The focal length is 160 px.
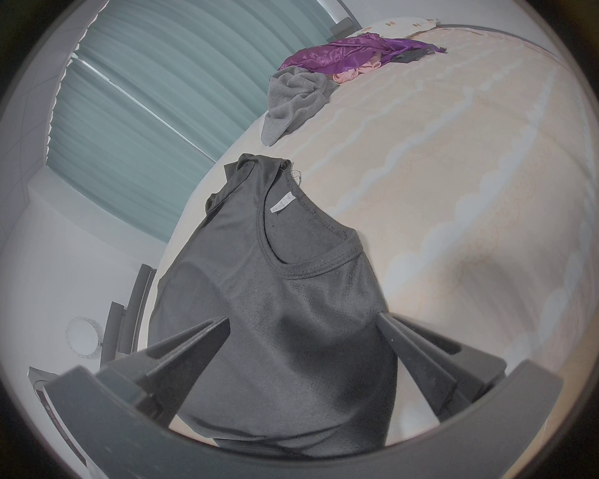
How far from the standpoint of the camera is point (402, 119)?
131 millimetres

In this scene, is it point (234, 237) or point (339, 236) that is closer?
point (339, 236)

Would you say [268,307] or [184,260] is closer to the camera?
[268,307]

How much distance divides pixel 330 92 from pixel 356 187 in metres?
0.352

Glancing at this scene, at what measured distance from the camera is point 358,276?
3.78 inches

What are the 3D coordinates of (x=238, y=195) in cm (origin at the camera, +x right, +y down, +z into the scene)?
(-11.9, -8.5, 30.1)

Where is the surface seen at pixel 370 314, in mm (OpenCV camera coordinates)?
(40, 42, 82)

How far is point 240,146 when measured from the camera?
671 mm

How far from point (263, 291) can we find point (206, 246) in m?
0.219

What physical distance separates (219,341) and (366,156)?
0.190 meters

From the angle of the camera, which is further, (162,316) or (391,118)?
(162,316)

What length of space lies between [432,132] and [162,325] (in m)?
0.583

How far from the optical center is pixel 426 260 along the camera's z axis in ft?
0.250

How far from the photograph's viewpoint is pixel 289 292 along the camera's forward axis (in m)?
0.120

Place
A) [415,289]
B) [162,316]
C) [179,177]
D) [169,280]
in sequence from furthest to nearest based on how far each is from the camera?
[179,177] > [169,280] > [162,316] > [415,289]

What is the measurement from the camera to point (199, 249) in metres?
0.311

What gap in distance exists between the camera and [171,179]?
4.783 feet

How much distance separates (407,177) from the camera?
10.4 cm

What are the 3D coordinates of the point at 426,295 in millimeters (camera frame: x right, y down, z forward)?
(67, 30, 69)

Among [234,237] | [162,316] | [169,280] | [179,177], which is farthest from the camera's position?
[179,177]

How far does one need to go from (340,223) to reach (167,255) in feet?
2.945

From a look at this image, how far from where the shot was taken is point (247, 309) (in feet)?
0.454

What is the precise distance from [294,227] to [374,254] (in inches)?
3.14
